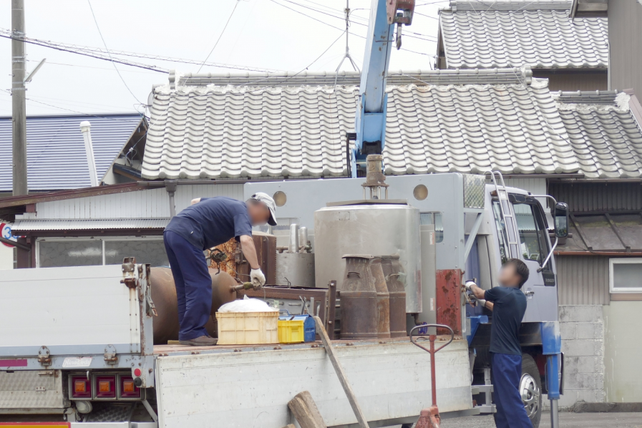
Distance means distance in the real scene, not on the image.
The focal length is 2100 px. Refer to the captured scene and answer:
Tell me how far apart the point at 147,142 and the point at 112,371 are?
818 inches

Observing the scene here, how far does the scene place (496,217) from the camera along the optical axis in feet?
72.2

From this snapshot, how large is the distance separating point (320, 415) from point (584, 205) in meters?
19.6

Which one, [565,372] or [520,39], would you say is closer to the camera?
[565,372]

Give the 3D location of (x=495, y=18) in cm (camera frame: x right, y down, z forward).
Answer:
(426, -476, 5121)

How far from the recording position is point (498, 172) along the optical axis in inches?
882

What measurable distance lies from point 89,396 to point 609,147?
2222cm

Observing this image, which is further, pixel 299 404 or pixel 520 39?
pixel 520 39

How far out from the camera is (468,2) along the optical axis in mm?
52049

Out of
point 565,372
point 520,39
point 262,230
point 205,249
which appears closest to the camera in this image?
point 205,249

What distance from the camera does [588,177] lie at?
32952mm

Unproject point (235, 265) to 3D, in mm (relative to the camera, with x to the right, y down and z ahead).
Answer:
(-805, 480, 19667)

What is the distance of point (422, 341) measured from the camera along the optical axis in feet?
61.4

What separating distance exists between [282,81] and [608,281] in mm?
8843

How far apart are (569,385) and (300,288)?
13.8 meters

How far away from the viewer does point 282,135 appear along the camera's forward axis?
3499cm

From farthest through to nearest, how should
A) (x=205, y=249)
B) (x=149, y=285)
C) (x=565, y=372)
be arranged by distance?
(x=565, y=372)
(x=205, y=249)
(x=149, y=285)

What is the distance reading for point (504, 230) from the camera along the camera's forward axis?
22086 mm

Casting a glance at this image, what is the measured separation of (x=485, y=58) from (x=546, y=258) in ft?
79.5

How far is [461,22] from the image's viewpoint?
50.9m

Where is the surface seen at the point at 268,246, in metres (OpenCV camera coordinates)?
(-0.50, 0.31, 19.90)

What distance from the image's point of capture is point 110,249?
32656mm
